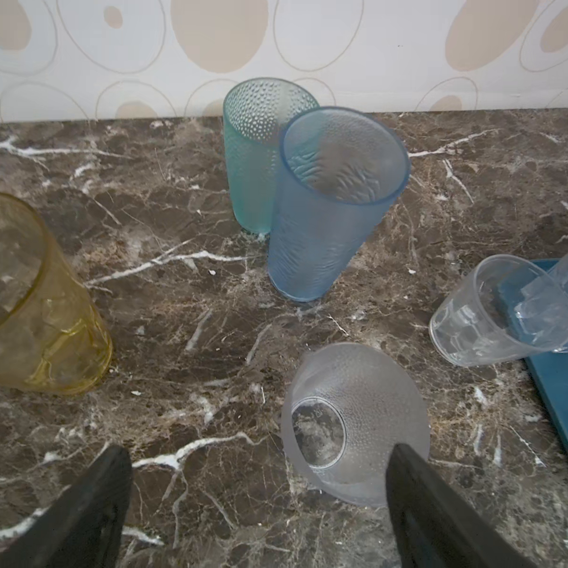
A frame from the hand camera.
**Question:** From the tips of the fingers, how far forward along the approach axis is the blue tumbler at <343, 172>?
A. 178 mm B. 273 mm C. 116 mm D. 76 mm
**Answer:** A. 178 mm

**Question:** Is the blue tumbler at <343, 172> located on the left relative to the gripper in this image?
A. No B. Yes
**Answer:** A. No

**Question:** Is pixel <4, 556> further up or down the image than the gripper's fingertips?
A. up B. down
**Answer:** B. down

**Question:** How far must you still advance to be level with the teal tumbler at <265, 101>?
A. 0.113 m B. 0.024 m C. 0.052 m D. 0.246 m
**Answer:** D. 0.246 m

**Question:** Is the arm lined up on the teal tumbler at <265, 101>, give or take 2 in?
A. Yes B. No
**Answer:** B. No

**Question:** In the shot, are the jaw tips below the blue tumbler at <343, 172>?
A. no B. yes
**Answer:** B. yes

